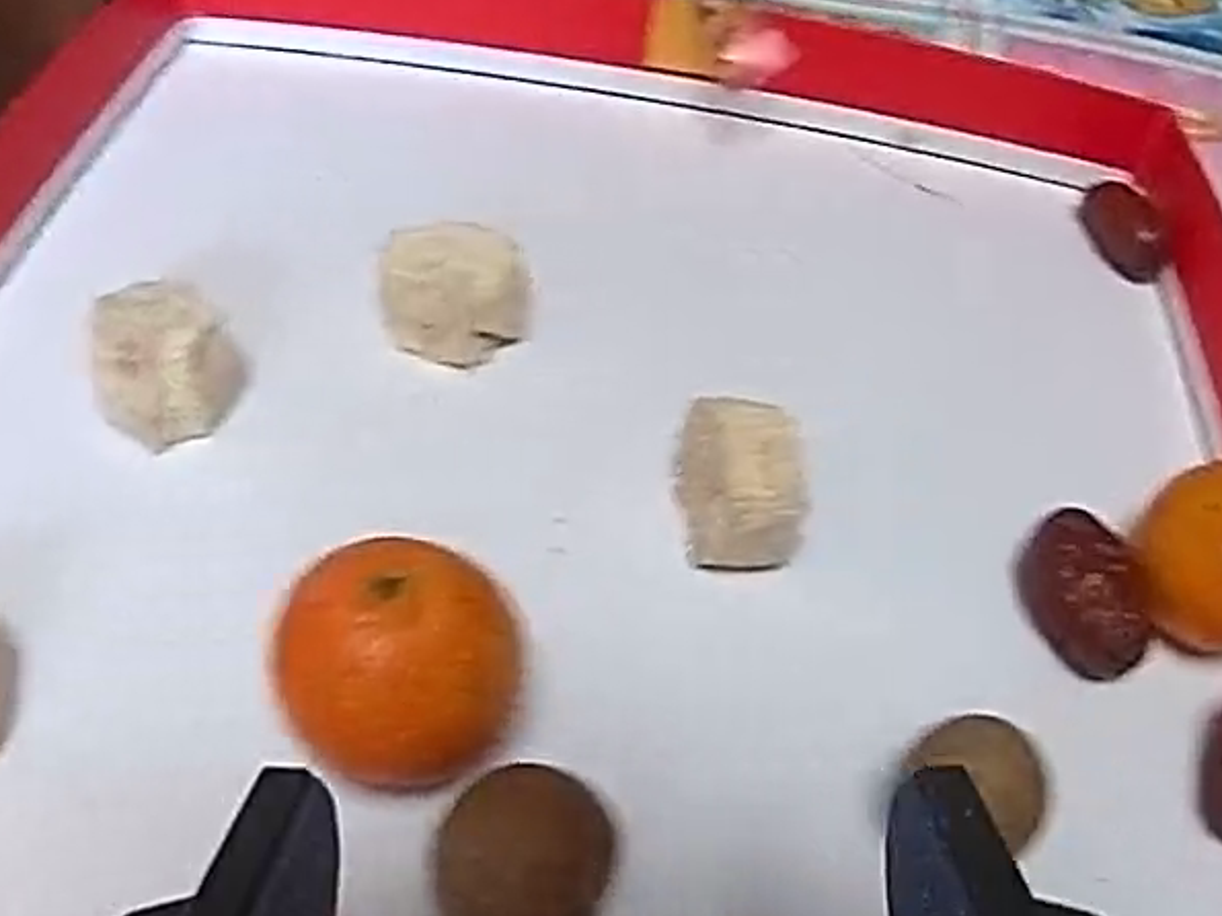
Question: Does the orange fruit located at (395, 633) fit in 3 inches of space side to side? True or false?
Answer: True

Question: Depth to the orange fruit located at (395, 633), please.
Answer: Roughly 6.1 inches

Question: i need the depth for the brown ball located at (520, 847)
Answer: Roughly 5.9 inches

